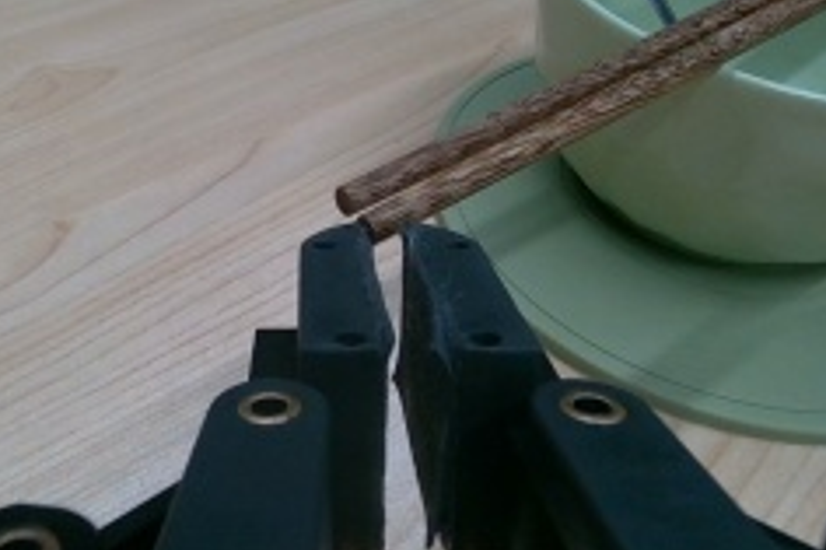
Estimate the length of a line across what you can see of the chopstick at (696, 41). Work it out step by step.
Physical size ≈ 1.1 cm
Opposite edges: (684, 17), (709, 67)
Apparent size = √((709 - 684)² + (67 - 17)²) = 56 px
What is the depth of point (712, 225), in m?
0.18
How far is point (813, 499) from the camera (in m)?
0.16
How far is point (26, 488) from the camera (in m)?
0.15
